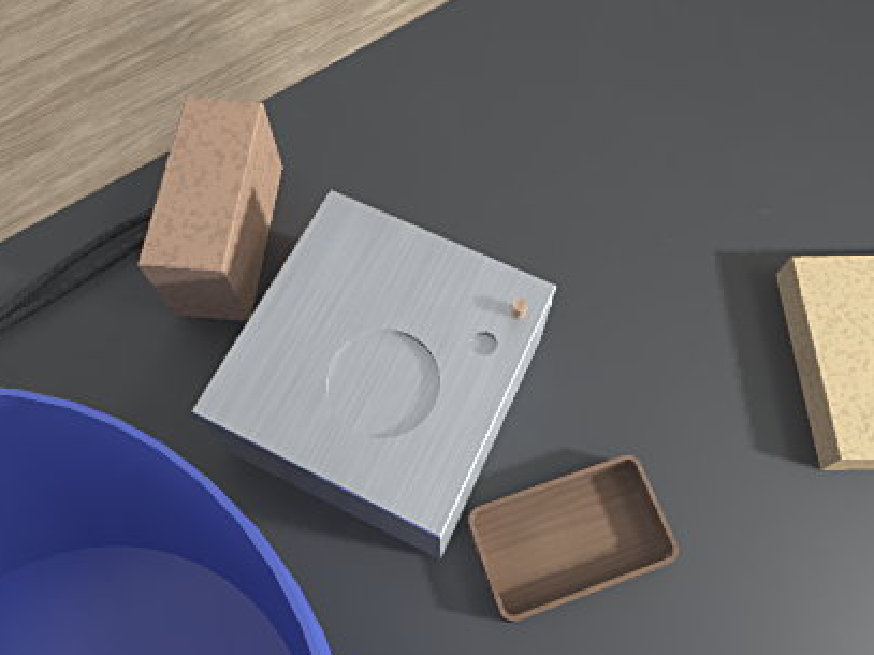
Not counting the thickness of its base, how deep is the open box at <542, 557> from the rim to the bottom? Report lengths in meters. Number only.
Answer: 0.013
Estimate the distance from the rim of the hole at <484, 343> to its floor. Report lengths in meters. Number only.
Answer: 0.004
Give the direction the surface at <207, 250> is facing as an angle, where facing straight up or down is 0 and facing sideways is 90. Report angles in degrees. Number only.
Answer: 0
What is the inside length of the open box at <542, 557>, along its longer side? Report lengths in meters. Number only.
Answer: 0.070
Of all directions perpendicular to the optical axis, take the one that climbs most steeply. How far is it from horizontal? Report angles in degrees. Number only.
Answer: 22
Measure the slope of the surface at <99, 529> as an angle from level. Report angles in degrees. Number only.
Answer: 73
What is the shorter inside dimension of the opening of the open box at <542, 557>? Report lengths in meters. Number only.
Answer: 0.040
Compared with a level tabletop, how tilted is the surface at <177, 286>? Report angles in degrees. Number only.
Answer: 90
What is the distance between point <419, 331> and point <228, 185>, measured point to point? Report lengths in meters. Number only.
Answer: 0.106
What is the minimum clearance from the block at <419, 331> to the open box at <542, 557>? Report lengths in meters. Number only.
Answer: 0.004
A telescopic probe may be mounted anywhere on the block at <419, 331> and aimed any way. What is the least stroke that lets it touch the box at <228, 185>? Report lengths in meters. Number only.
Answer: 0.022
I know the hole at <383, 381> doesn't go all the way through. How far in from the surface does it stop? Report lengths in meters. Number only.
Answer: 0.004
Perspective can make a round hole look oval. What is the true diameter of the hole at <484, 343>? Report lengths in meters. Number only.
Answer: 0.010
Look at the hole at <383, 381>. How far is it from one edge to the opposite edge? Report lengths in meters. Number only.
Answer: 0.042
